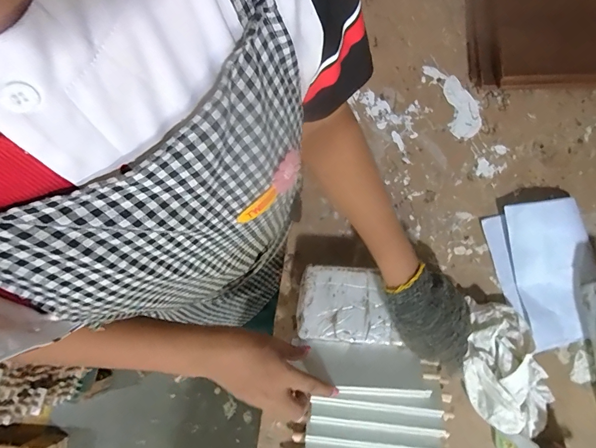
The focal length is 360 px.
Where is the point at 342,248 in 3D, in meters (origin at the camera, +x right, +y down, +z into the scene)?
(0.072, 0.037, 0.570)

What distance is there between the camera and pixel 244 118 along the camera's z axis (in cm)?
24.3

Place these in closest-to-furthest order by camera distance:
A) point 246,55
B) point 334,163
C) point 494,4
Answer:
point 246,55 < point 334,163 < point 494,4

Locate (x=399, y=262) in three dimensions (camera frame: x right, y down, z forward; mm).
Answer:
(121, 45, 424)

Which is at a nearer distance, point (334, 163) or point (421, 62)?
point (334, 163)

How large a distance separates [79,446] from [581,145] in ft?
5.791

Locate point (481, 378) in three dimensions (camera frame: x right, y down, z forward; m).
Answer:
(0.260, 0.216, 0.505)

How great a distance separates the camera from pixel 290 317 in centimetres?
55.7

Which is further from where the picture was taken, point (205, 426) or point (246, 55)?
point (205, 426)

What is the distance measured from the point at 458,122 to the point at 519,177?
0.442 ft

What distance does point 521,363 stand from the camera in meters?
0.477

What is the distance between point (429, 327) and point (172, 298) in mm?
287

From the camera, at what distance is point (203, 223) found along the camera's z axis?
27.9 cm

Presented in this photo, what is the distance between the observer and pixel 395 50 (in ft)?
2.041

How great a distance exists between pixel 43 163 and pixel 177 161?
6.5cm

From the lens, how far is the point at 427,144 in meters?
0.586

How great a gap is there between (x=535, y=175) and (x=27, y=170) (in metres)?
0.648

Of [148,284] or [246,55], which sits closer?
[246,55]

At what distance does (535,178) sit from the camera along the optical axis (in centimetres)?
56.3

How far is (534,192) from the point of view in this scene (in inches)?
22.06

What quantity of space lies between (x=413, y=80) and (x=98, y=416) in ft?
5.103

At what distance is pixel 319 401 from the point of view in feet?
1.628

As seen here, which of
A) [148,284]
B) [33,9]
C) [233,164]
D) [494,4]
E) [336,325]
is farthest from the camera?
[494,4]
